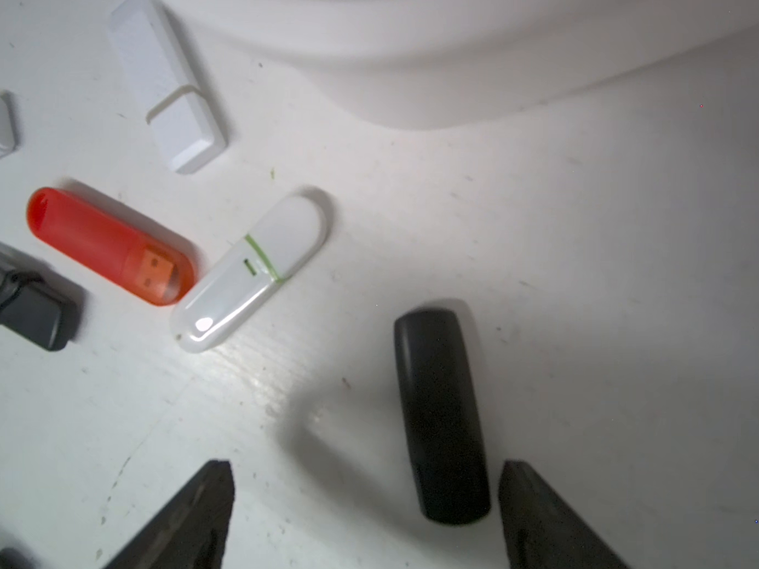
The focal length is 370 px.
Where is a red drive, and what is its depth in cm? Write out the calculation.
Location: (116, 249)
Edges: (95, 271), (122, 222)
Size in the image = sqrt((122 - 95)^2 + (271 - 222)^2) = 56 px
True size: about 1.7 cm
Distance from the camera = focal length * true size / size in the image = 370 * 1.7 / 56 = 11.2 cm
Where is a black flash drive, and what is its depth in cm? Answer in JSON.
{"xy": [6, 293], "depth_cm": 12.3}
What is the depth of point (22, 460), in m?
0.136
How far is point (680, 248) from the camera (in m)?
0.088
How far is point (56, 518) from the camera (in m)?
0.134
